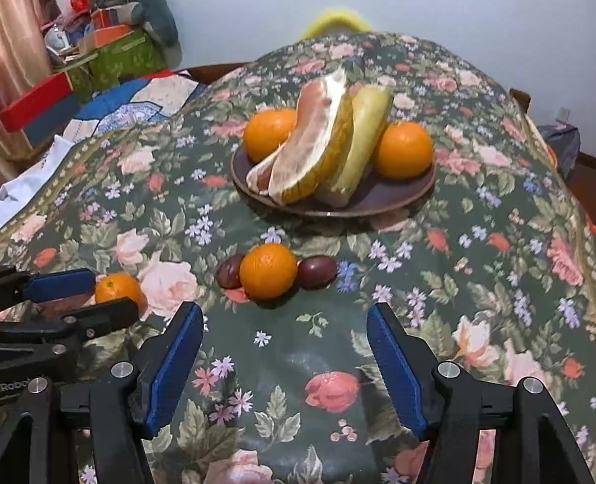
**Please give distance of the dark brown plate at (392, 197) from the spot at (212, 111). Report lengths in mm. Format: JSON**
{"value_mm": 263}

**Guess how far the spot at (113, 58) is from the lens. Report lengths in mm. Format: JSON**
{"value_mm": 1108}

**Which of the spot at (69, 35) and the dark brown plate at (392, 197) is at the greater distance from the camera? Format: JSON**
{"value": "spot at (69, 35)"}

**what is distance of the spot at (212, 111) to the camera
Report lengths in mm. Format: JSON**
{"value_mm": 368}

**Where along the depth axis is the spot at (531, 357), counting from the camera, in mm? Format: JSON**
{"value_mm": 163}

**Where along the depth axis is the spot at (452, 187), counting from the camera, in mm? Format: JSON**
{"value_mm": 260}

